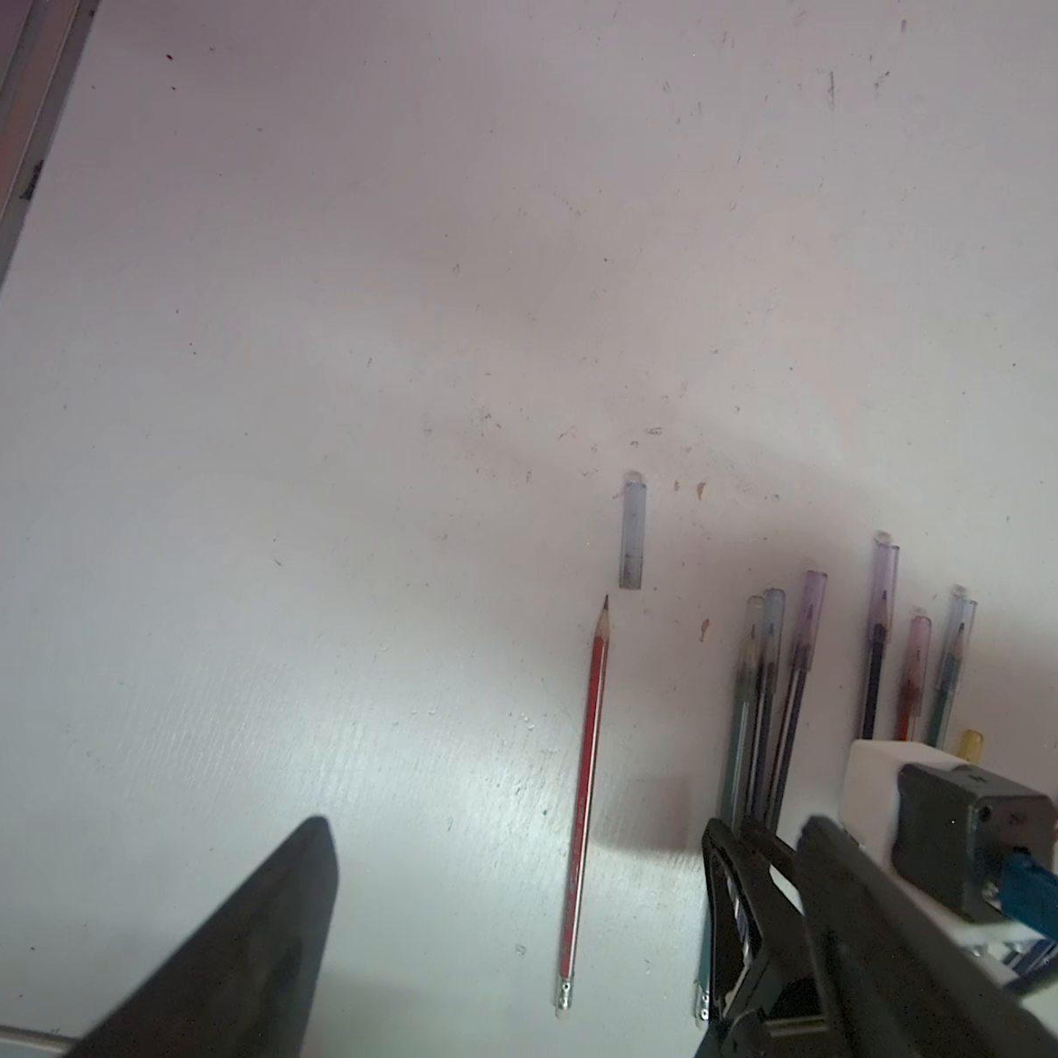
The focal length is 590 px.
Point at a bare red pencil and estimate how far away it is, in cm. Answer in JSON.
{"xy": [599, 644], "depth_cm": 27.7}
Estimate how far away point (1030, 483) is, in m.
0.321
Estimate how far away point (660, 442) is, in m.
0.285
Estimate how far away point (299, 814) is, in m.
0.261
